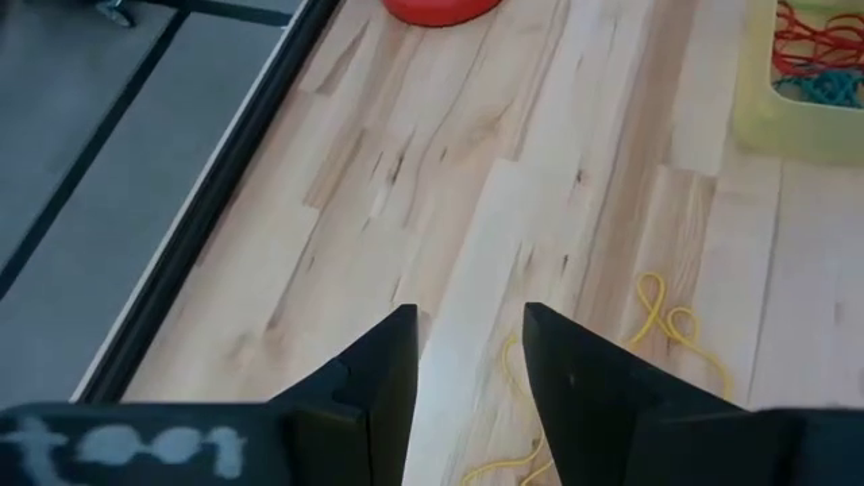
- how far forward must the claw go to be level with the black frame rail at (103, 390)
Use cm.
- approximately 19.4 cm
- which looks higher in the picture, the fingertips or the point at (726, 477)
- the fingertips
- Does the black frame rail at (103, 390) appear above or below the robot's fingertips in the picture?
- below
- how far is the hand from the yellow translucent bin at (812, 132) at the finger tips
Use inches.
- approximately 13.4 in
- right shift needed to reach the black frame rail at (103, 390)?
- nope
